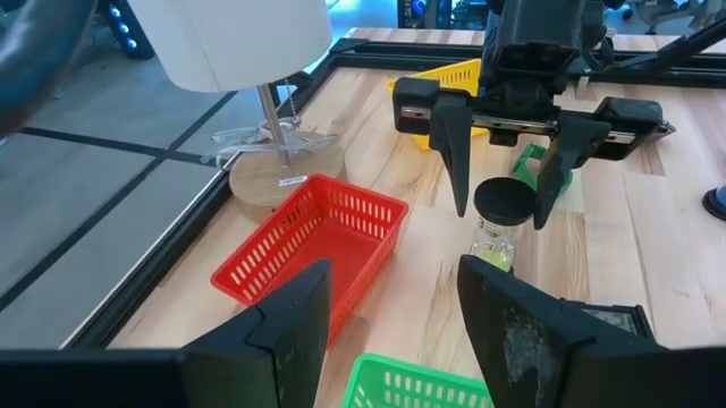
Tell me how far into the scene the black round cap @ (506, 203) sits, measured from the camera. A rough figure will do.
11 inches.
distance from camera to the spot at (312, 286)? A rough figure will do.
3 inches.
Range to the spot at (497, 160)? A rough figure will do.
18 inches.
Is the spot at (684, 45) or the spot at (452, 111) the nearer one?
The spot at (452, 111).
At what distance from the camera does the spot at (449, 23) appear? A rough figure will do.
97 inches.
